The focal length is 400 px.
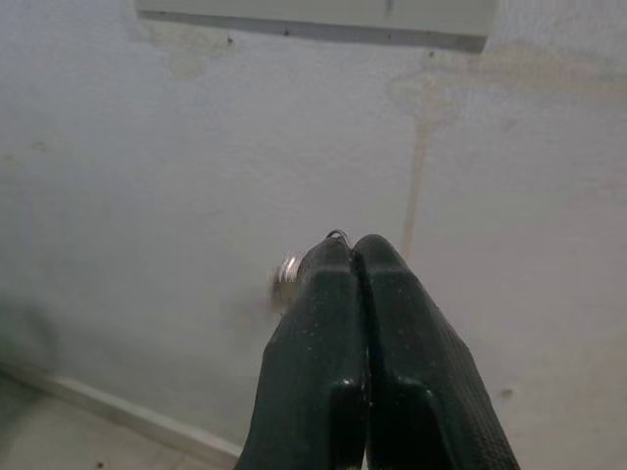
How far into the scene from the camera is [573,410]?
1.451ft

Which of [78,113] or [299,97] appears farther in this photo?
[78,113]

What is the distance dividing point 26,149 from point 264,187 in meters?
0.37

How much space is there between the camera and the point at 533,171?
32.3cm

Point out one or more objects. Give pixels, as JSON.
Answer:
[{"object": "small metal ring", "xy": [287, 270]}]

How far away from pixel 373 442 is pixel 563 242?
0.35 metres

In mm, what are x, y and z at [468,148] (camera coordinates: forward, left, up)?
(332, -129, 68)

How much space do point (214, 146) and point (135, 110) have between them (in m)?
0.10

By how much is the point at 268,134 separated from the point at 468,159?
0.617 feet

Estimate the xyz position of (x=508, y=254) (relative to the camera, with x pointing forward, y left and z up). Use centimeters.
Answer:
(36.9, -18.0, -2.2)

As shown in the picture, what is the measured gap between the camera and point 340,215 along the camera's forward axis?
0.42 metres

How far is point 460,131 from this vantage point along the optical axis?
32.7 centimetres

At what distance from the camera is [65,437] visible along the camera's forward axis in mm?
896

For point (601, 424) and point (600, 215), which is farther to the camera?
point (601, 424)

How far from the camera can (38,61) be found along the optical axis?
0.46 metres

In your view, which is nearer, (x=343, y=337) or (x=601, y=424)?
(x=343, y=337)

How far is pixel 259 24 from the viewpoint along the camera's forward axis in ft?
1.12

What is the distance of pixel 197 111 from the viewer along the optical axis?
41.3 cm
